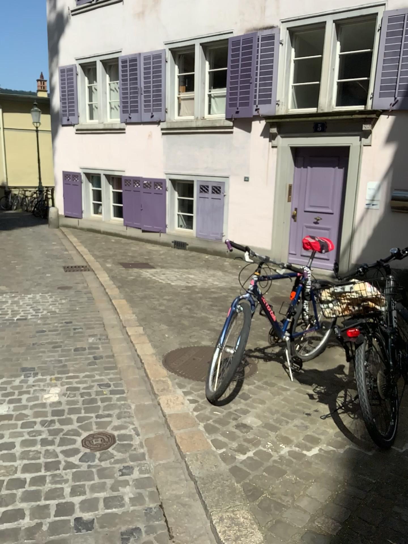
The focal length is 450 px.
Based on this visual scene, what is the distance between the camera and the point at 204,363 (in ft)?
11.4

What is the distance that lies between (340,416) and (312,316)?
2.50 feet

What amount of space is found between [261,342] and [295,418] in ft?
3.95

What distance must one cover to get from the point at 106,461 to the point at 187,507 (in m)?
0.51

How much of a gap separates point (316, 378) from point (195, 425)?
1150 millimetres

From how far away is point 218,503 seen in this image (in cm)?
195

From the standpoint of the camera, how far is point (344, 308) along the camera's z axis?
2.50 metres

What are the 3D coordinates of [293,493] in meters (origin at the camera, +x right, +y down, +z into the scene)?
(0.39, 0.99, 2.02)

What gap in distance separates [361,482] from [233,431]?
27.3 inches

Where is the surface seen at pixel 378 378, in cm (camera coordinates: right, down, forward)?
(95, 59, 248)

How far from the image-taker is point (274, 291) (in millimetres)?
3156

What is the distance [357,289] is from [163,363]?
1587 millimetres

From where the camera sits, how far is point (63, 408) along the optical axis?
277cm

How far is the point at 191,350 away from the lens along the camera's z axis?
3.71m

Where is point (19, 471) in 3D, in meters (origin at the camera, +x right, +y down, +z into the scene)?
(-0.88, 0.96, 2.16)

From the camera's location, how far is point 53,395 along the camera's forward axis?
9.63 ft

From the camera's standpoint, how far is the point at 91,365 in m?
3.45

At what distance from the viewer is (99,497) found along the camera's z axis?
2004 mm
